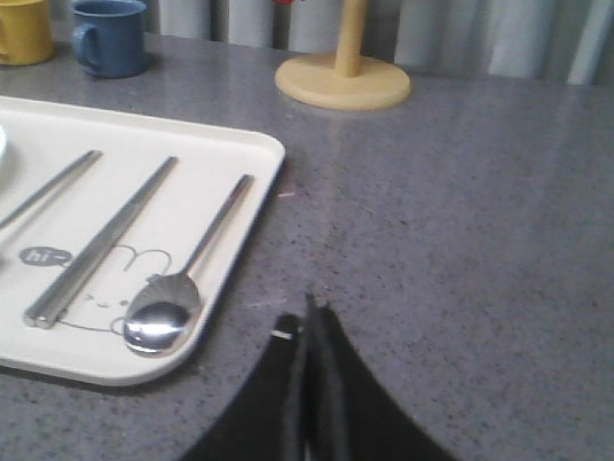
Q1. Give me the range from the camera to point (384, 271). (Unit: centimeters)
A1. 35.2 centimeters

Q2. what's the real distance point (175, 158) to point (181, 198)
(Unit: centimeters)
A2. 5.6 centimeters

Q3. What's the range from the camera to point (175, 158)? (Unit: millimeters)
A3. 443 millimeters

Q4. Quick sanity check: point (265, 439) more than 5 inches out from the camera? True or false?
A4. False

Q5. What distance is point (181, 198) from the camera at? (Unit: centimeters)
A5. 40.1 centimeters

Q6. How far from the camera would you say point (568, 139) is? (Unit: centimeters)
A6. 53.1 centimeters

